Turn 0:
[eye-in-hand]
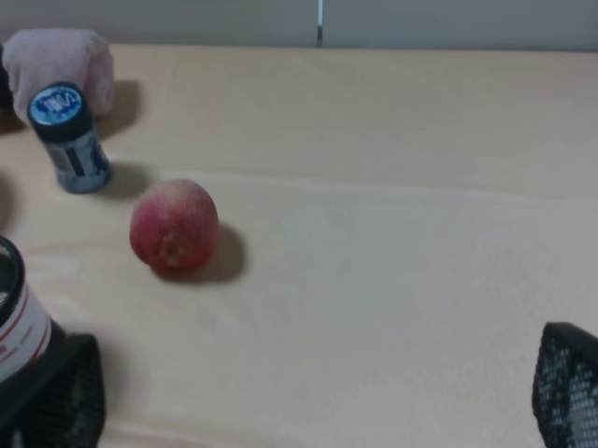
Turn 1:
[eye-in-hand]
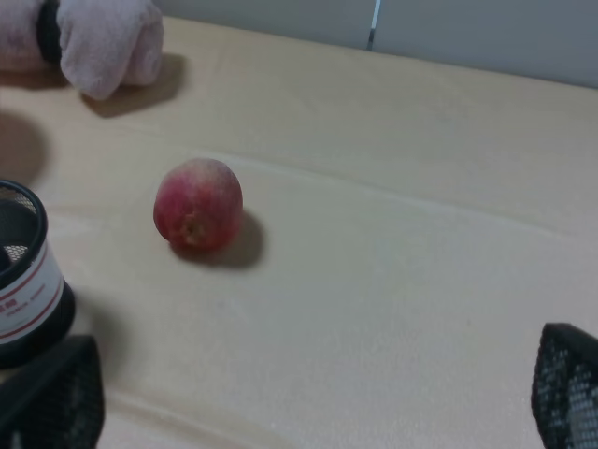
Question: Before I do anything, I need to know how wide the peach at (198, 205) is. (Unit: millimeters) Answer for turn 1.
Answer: 66

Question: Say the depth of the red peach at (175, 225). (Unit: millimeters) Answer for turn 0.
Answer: 414

